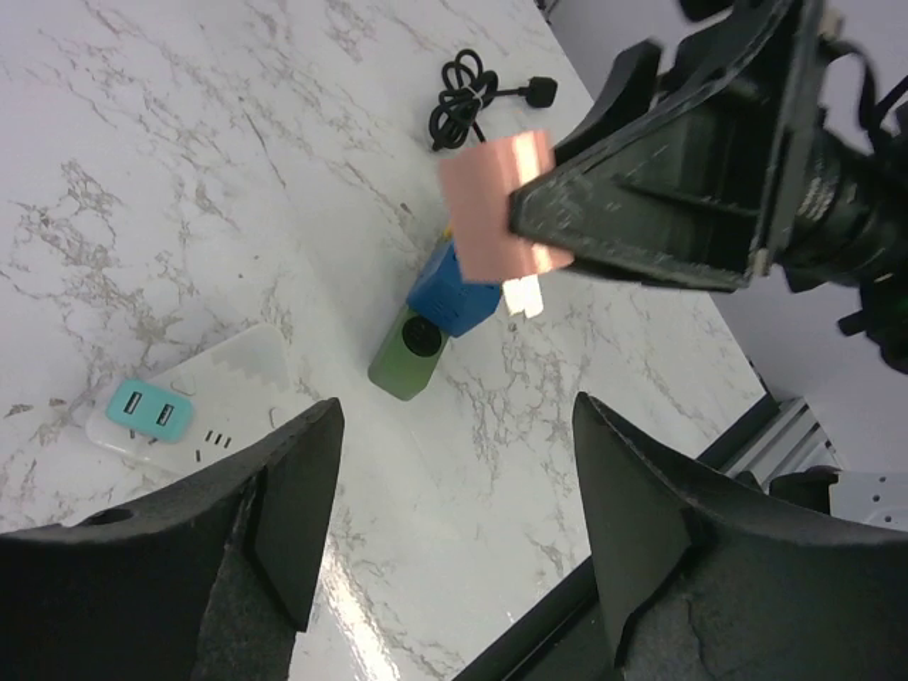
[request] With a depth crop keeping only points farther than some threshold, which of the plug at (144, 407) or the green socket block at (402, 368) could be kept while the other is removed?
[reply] the green socket block
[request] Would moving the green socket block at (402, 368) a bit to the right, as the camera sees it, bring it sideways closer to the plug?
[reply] no
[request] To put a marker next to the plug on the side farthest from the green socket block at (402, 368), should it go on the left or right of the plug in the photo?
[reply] left
